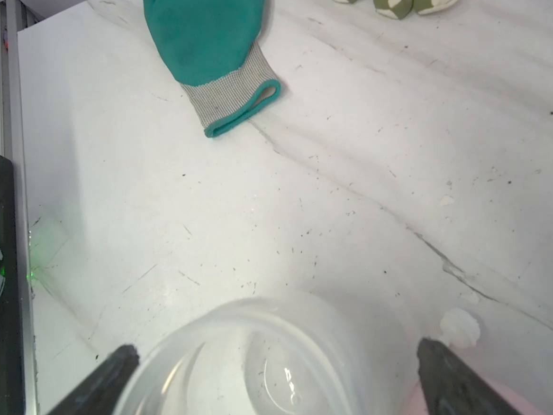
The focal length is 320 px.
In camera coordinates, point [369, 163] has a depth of 8.9 in.
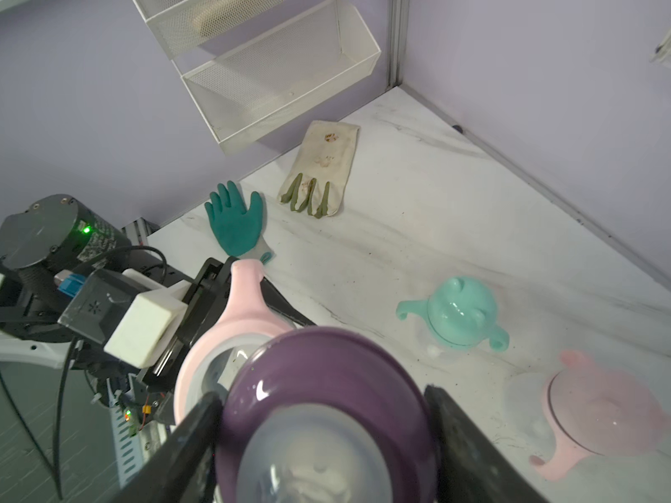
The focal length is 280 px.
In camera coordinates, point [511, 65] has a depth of 19.8 in.
